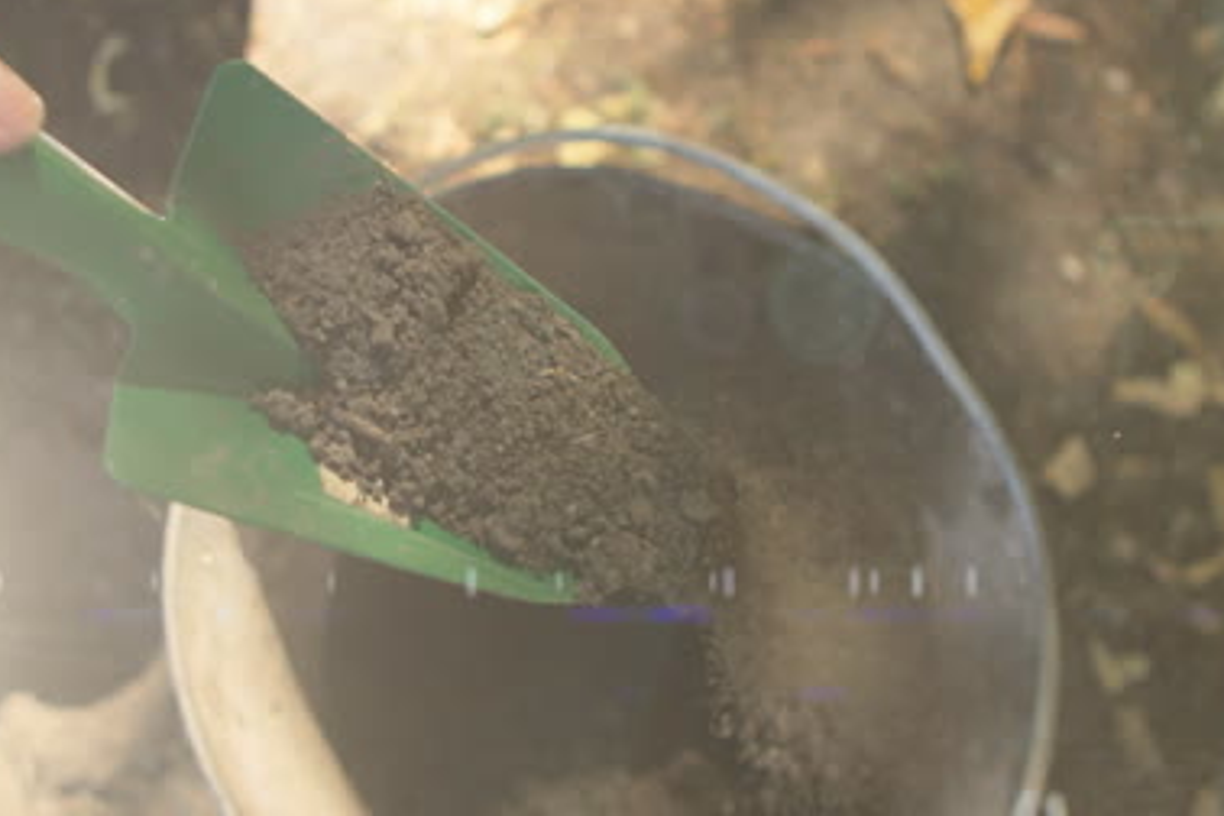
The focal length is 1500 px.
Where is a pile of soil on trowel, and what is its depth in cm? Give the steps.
Pixel: (480, 406)
Edges: (260, 238), (701, 574)
Size in the image = sqrt((701 - 260)^2 + (574 - 238)^2) = 554 px
Actual size ≈ 13.6 cm
Depth = focal length * actual size / size in the image = 1500 * 13.6 / 554 = 36.8 cm
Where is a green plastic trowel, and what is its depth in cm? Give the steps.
Pixel: (215, 315)
Edges: (53, 140), (526, 600)
Size in the image = sqrt((526 - 53)^2 + (600 - 140)^2) = 660 px
Actual size ≈ 16.2 cm
Depth = focal length * actual size / size in the image = 1500 * 16.2 / 660 = 36.8 cm
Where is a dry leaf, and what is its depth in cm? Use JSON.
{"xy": [986, 21], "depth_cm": 56.9}
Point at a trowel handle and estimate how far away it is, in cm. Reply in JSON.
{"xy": [46, 212], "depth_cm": 33.3}
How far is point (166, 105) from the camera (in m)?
0.568
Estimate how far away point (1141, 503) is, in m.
0.524
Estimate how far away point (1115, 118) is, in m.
0.562
